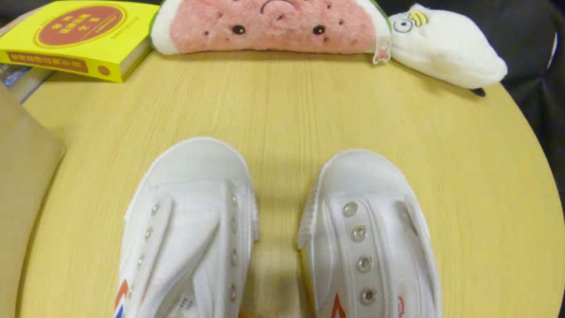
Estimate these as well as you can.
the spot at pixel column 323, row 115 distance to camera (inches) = 11
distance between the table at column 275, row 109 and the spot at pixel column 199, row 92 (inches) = 3
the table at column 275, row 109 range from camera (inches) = 11
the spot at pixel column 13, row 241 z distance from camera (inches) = 5
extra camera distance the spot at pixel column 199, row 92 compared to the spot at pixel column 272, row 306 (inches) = 5
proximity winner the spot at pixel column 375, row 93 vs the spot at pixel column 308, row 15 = spot at pixel column 308, row 15
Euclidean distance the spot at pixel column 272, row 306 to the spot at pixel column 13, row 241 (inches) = 9
